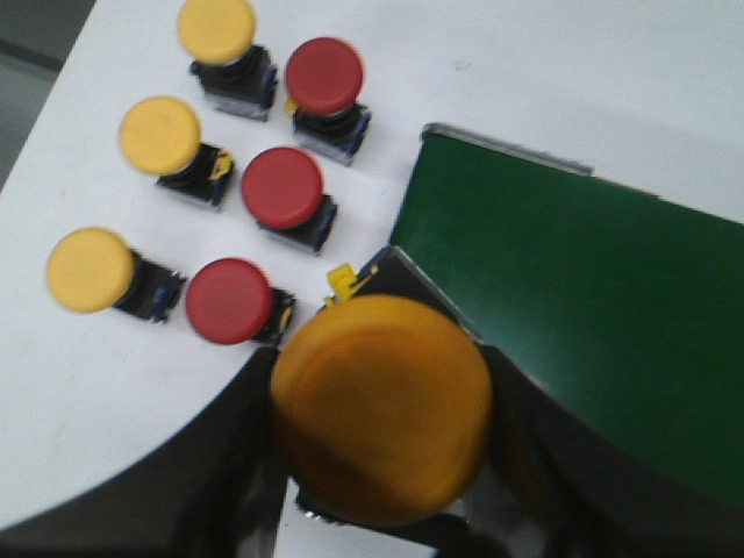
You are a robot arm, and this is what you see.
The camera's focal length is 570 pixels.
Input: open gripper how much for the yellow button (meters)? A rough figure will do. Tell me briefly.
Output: 0.04 m, roughly.
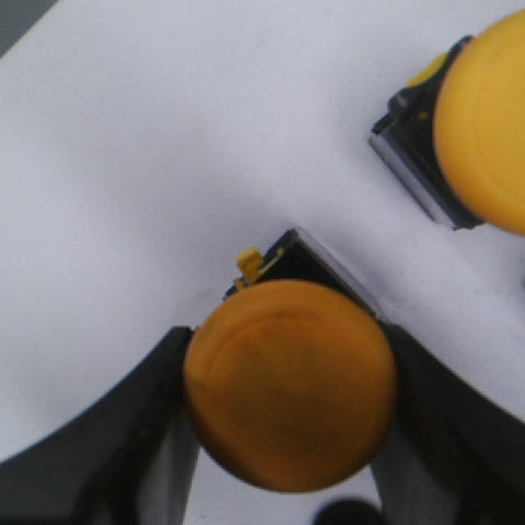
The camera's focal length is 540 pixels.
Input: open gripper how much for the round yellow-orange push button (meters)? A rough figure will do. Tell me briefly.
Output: 0.04 m, roughly.
